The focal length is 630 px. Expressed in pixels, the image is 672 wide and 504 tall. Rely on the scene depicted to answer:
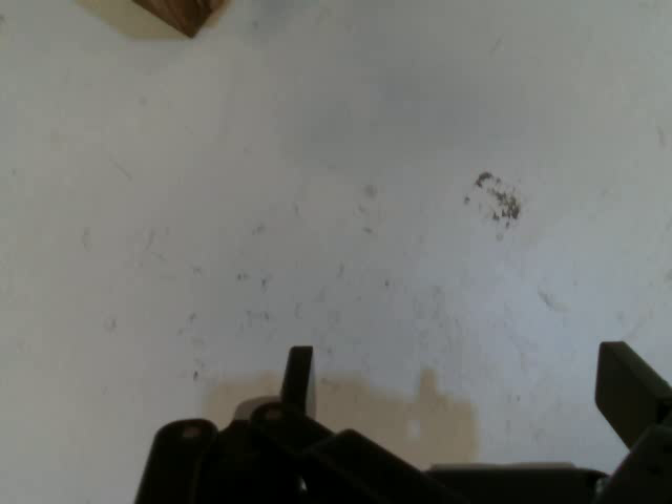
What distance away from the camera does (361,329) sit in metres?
0.36

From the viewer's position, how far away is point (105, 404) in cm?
36.8

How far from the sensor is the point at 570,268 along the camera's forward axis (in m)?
0.35

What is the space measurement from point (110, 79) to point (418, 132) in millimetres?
192

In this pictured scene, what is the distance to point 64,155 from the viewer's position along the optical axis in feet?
1.28

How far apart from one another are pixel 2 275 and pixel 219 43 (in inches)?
7.55

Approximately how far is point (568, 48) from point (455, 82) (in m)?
0.07

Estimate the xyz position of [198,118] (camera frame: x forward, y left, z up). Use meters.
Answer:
(0.384, 0.083, 0.080)

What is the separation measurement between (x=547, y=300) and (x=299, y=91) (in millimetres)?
186

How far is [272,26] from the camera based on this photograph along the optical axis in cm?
38.8

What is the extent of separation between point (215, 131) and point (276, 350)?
135mm

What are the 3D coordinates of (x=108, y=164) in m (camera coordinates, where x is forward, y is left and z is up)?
(0.386, 0.138, 0.053)

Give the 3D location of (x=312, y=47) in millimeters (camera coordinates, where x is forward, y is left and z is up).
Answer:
(383, 15, 122)

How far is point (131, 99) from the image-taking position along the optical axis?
391mm

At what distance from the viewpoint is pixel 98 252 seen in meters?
0.38

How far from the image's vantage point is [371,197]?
36.5 cm

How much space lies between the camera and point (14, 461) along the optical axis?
0.37 meters

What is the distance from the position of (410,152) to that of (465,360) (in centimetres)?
12.2
